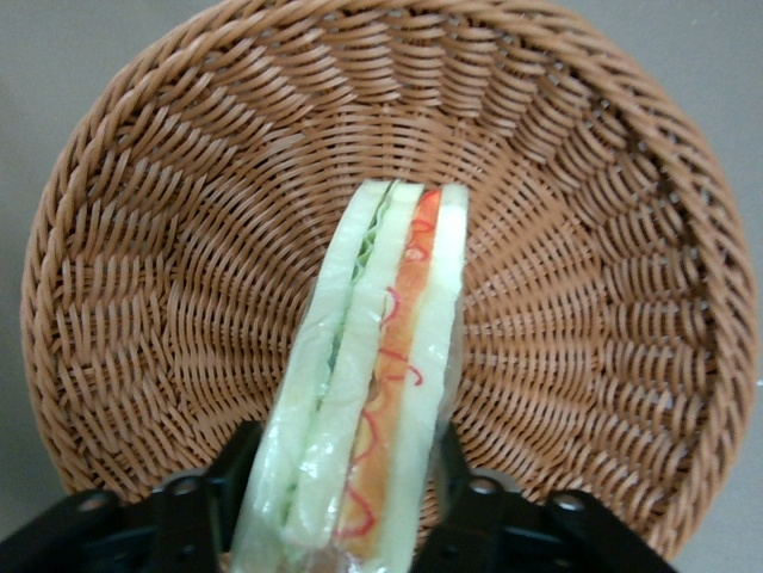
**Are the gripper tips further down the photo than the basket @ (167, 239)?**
Yes.

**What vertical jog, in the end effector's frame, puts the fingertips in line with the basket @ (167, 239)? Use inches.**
Move 2.6 in up.

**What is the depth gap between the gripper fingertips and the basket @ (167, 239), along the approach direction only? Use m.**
0.073 m or so.

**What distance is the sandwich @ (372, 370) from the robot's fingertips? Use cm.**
3.4 cm.

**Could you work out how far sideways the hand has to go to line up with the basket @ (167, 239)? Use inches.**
Should be 3.7 in to the left.

